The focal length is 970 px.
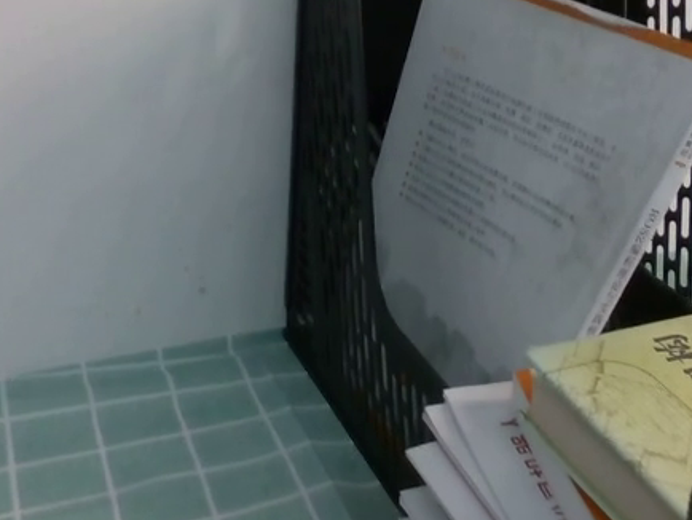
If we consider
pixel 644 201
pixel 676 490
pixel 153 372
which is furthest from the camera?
pixel 153 372

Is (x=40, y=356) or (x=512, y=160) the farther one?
(x=40, y=356)

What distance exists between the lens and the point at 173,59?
57.8cm

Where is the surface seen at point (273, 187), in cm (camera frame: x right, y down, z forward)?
(-4.8, -4.8, 64.4)

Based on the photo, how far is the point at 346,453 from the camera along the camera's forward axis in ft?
1.878

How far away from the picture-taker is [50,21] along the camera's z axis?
54.2 centimetres

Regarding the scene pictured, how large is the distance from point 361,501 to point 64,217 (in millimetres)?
246

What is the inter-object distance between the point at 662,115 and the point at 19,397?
415mm

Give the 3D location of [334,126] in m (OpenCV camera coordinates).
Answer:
(-0.007, -0.076, 0.560)

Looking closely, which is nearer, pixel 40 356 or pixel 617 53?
pixel 617 53

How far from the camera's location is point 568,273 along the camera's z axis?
1.572 feet

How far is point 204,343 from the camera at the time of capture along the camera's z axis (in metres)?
0.674

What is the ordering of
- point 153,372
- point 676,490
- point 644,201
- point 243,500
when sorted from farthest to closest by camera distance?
point 153,372, point 243,500, point 644,201, point 676,490

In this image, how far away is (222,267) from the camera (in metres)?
0.657

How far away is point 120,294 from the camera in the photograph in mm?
636

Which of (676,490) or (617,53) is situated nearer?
(676,490)

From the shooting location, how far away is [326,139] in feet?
1.882

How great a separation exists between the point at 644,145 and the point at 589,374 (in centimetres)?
12.9

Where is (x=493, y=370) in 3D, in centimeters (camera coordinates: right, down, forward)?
(7.9, 6.0, 51.7)

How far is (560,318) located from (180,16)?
27.6cm

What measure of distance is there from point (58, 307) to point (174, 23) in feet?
0.631

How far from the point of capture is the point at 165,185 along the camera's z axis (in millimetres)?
613

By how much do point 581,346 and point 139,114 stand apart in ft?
1.029
